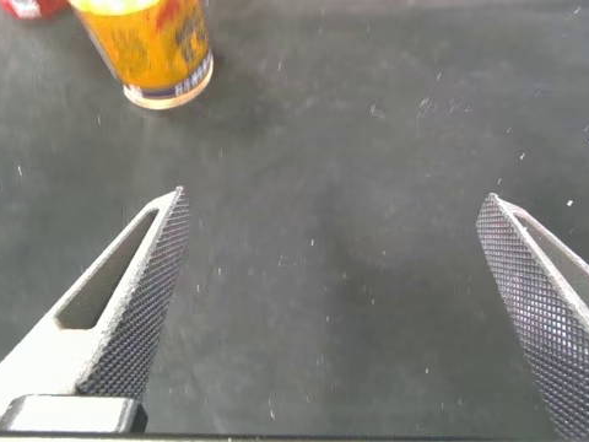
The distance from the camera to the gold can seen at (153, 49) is 0.230 meters.
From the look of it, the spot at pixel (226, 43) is 0.287 meters from the camera.
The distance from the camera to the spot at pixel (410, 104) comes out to 0.254 meters.
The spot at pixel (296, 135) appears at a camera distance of 0.250 meters.
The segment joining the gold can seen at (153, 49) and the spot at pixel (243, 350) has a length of 0.174 meters.
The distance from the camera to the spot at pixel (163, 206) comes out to 0.116 meters.
